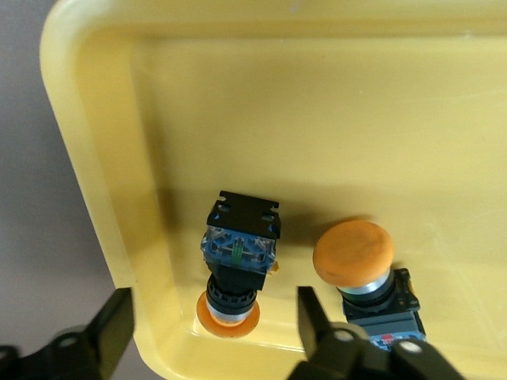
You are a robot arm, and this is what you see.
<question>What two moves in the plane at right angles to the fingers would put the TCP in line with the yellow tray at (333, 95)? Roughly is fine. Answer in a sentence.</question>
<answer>Relative to where the gripper currently aims, the yellow tray at (333, 95) lies 5 cm to the right and 10 cm up.</answer>
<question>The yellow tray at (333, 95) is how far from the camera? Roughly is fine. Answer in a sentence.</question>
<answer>Measured from the camera, the yellow tray at (333, 95) is 14 cm away.</answer>
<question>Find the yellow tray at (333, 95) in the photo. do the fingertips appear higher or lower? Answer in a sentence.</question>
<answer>In the photo, the fingertips appear lower than the yellow tray at (333, 95).</answer>
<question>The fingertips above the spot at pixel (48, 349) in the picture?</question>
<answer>Yes.</answer>
